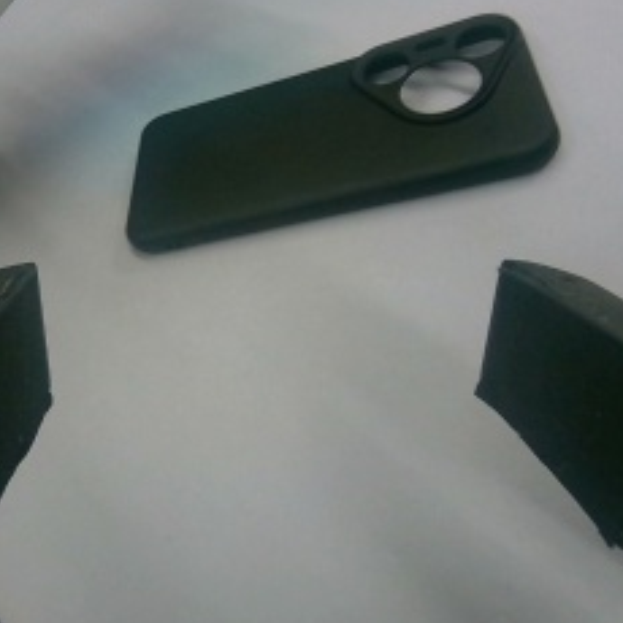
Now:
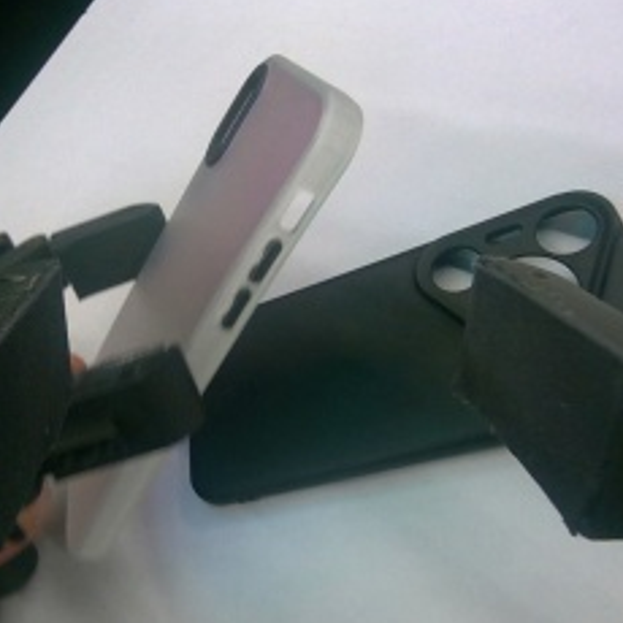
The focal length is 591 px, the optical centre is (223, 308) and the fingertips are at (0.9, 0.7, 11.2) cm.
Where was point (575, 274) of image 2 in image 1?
[481, 74]
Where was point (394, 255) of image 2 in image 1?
[330, 65]
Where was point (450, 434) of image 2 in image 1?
[376, 181]
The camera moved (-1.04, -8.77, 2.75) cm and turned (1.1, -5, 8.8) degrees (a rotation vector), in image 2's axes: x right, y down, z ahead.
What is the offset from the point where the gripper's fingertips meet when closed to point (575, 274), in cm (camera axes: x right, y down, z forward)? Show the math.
Same point in image 1: (481, 74)
Lens distortion: small
With the camera's turn undone = (481, 74) rotated by (-1.1, 5, -8.8) degrees = (502, 36)
Shift in y = 36 - 274 = -238 px
Pixels from centre = 36 - 308 = -272 px
Depth = (focal length * move down - pixels from centre * move ahead) / shift = (591 * (-8.77) - (-272) * 2.75) / (-238) = (-5183.07 - (-748)) / (-238) = -4435.07 / (-238) = 18.6 cm
Right of the camera = (x - centre x) * depth / focal length = (575 - 223) * 18.6 / 591 = 11.1 cm
Down from the camera = (y - centre y) * depth / focal length = (274 - 308) * 18.6 / 591 = -1.1 cm
Offset = (right, down, depth) - fingertips = (11.1, -1.1, 18.6) - (0.9, 0.7, 11.2) = (10.2, -1.8, 7.4) cm
Between the fingers? no
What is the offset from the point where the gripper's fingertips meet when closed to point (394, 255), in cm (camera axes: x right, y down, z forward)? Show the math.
Same point in image 1: (330, 65)
Lens distortion: small
With the camera's turn undone = (330, 65) rotated by (-1.1, 5, -8.8) degrees = (345, 57)
Shift in y = 57 - 255 = -198 px
Pixels from centre = 57 - 308 = -251 px
Depth = (focal length * move down - pixels from centre * move ahead) / shift = (591 * (-8.77) - (-251) * 2.75) / (-198) = (-5183.07 - (-690.25)) / (-198) = -4492.82 / (-198) = 22.7 cm
Right of the camera = (x - centre x) * depth / focal length = (394 - 223) * 22.7 / 591 = 6.6 cm
Down from the camera = (y - centre y) * depth / focal length = (255 - 308) * 22.7 / 591 = -2.0 cm
Offset = (right, down, depth) - fingertips = (6.6, -2.0, 22.7) - (0.9, 0.7, 11.2) = (5.7, -2.7, 11.5) cm
Between the fingers? no
